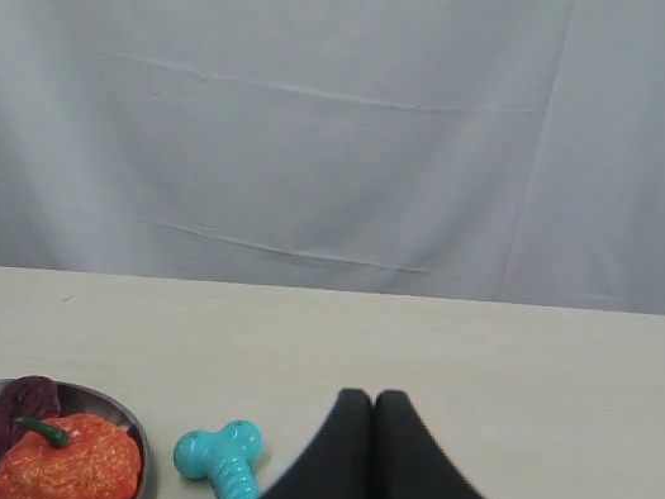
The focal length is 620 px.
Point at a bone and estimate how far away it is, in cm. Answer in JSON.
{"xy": [219, 461], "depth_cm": 40.5}
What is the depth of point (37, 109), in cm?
105.8
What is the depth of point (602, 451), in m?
0.475
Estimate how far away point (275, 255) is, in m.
1.148
